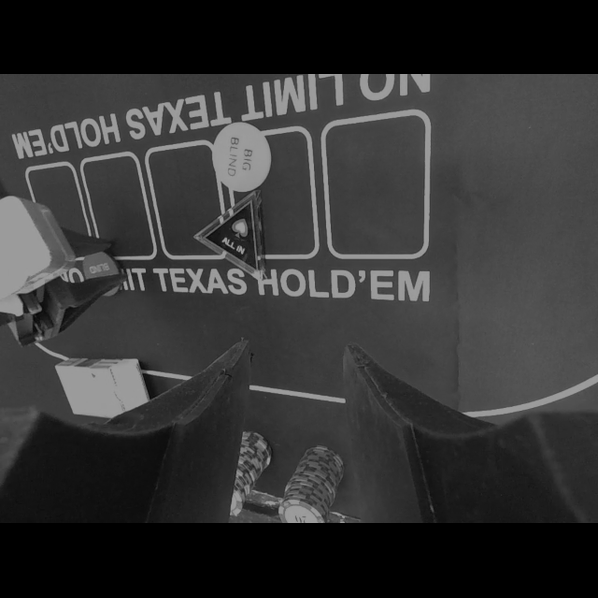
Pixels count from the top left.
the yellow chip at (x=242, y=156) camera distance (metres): 0.275
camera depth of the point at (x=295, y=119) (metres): 0.255
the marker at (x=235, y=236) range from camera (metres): 0.295
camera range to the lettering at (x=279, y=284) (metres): 0.302
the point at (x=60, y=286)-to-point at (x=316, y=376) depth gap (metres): 0.053
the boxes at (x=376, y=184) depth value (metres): 0.249
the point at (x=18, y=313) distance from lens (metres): 0.243
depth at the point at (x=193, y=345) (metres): 0.360
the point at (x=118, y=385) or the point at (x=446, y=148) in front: point at (x=446, y=148)
